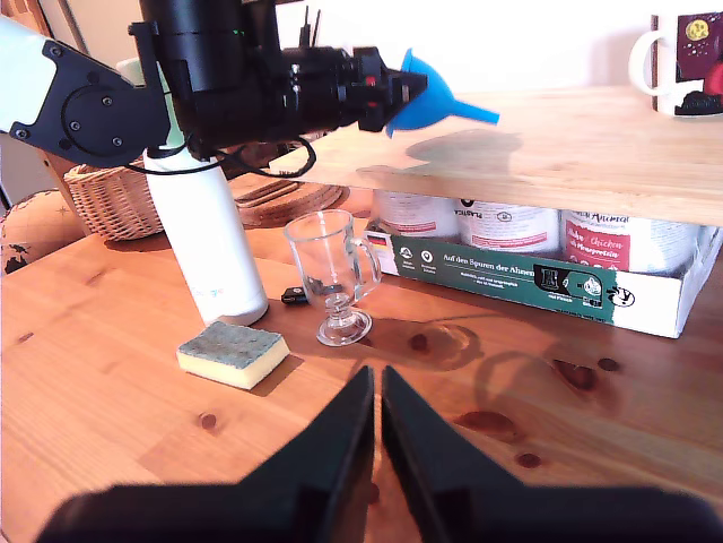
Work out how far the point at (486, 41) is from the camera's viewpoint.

roughly 76.2 centimeters

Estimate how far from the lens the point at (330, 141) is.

roughly 58.5 centimeters

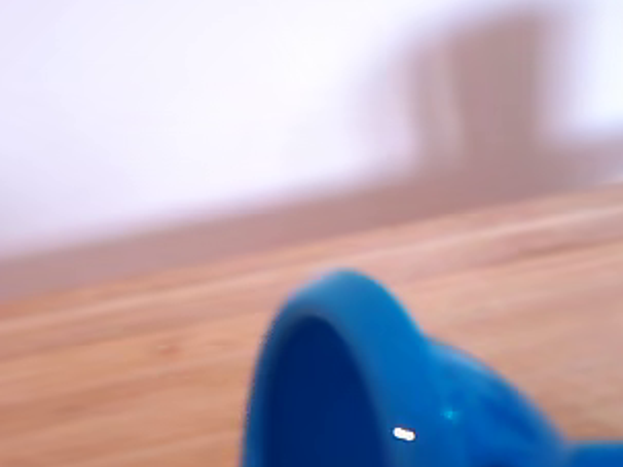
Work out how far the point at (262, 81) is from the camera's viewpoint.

roughly 46.6 centimeters

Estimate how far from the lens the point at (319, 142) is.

roughly 47.8 centimeters

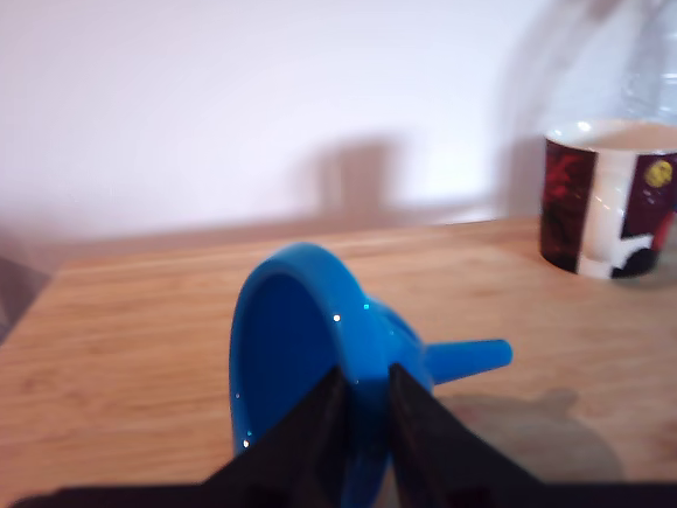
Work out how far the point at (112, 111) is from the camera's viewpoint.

roughly 48.4 centimeters

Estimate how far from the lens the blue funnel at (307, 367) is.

roughly 17.7 centimeters

